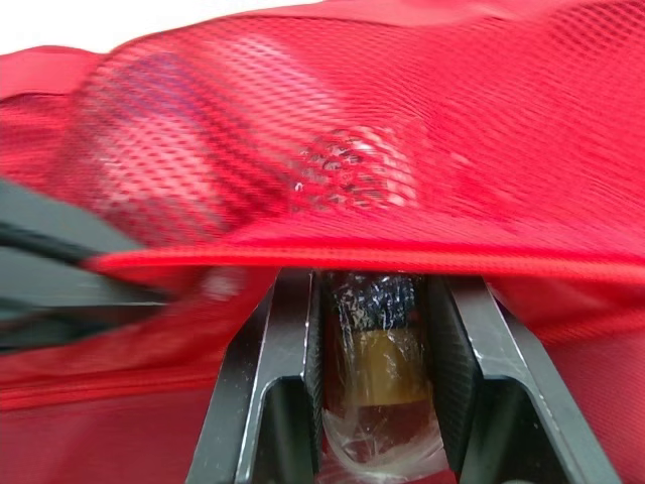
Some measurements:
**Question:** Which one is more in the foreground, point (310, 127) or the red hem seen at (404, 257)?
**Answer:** the red hem seen at (404, 257)

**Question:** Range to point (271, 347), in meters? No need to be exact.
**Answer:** ~0.06 meters

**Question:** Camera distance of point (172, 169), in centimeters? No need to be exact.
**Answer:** ~10 centimeters

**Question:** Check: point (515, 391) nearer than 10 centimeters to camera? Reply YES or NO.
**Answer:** YES

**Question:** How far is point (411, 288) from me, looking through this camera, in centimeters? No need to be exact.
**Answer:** ~8 centimeters

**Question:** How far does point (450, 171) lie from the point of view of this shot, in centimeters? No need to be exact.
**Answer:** ~10 centimeters

